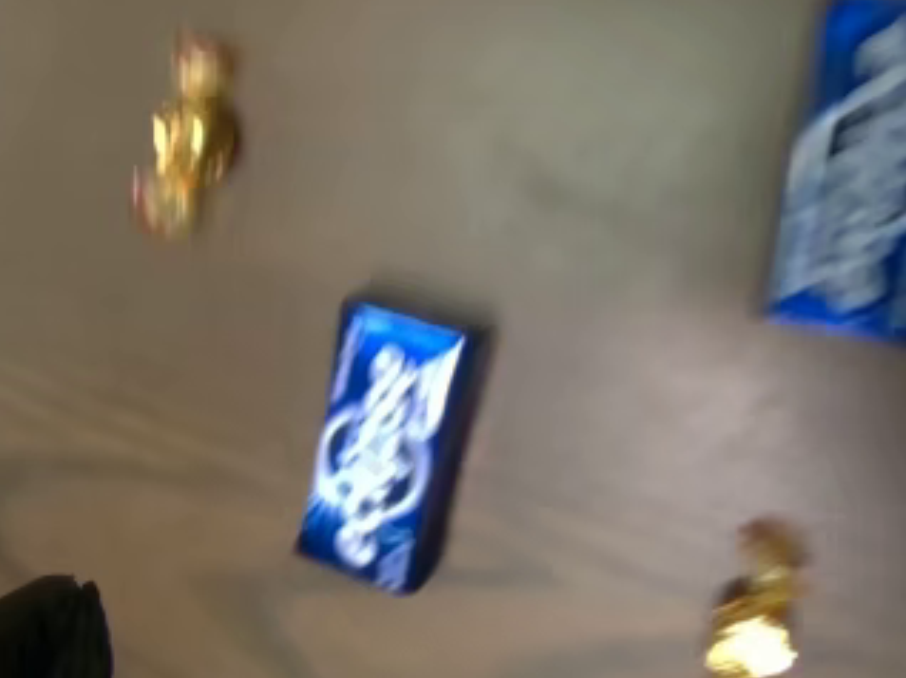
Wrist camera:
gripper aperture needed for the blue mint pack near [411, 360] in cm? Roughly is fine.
~4 cm
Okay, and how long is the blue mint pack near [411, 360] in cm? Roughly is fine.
~8 cm
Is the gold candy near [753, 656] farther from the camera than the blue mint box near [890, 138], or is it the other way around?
the gold candy
